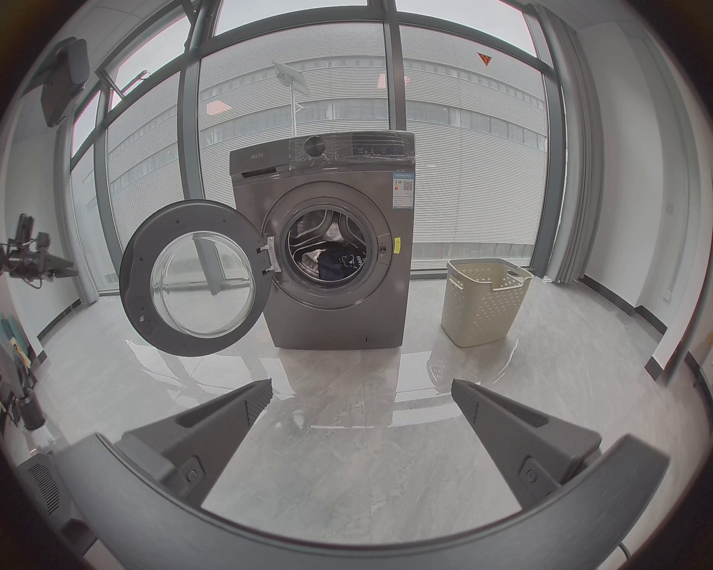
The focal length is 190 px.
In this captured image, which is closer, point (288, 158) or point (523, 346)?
point (288, 158)

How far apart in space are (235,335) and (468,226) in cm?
165.5

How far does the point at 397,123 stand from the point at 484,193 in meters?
0.85

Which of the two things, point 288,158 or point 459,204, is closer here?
point 288,158

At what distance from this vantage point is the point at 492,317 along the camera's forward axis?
73.7 centimetres

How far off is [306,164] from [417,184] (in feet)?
3.19

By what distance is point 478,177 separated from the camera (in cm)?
118.7

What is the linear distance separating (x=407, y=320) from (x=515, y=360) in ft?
1.91

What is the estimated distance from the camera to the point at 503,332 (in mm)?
803

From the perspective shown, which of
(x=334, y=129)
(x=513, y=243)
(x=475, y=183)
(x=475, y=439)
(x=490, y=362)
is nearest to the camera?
(x=475, y=439)

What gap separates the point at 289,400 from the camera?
0.62 meters

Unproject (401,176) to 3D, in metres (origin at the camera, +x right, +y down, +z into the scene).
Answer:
(0.133, -0.325, 0.525)

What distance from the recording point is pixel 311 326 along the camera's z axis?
783 millimetres

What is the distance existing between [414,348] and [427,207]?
1.00 meters

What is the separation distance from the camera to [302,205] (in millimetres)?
570

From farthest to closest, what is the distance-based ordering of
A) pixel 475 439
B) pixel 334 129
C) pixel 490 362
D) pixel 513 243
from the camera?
pixel 513 243 > pixel 334 129 > pixel 490 362 > pixel 475 439

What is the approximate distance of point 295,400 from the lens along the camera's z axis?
624mm

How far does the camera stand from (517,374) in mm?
631

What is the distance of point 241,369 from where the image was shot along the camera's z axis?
73.9 centimetres

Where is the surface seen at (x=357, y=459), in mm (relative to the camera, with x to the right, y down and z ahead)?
(1, 510, 442)

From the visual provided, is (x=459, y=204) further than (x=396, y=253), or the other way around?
(x=459, y=204)

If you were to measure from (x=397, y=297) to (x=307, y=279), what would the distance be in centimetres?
34.9

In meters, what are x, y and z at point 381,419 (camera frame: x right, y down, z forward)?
(0.079, 0.446, 0.557)
